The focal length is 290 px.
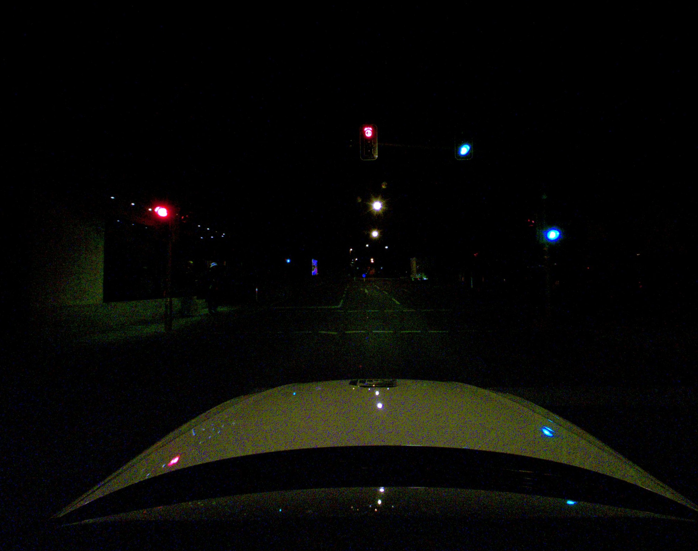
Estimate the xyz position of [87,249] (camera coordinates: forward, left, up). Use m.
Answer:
(7.38, 6.16, 0.61)

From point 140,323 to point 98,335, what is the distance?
1.55m

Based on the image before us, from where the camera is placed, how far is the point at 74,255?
7.10 metres

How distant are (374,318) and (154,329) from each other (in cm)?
605

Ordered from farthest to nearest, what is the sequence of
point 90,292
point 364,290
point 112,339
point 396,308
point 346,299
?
point 364,290 → point 346,299 → point 396,308 → point 90,292 → point 112,339

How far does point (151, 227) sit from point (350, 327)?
6824 millimetres

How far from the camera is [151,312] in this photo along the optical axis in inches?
370

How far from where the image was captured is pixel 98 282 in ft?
25.2

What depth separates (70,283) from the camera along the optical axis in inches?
276

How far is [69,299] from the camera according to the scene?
6997mm

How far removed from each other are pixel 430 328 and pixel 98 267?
847 centimetres

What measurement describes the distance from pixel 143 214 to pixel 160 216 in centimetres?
39

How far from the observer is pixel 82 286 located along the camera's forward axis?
24.0 ft

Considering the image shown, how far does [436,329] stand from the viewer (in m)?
7.48

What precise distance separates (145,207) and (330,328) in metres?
5.64

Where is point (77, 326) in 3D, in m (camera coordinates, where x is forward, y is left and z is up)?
(7.18, 6.16, -1.14)

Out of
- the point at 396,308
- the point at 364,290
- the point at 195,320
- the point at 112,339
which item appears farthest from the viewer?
the point at 364,290

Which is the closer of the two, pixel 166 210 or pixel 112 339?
pixel 112 339

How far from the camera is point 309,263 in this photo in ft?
214

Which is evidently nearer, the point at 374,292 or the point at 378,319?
the point at 378,319

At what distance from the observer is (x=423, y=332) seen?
7.15 meters

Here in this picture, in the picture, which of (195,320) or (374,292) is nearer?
(195,320)

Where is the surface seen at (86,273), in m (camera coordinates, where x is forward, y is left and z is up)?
(7.40, 6.18, 0.06)
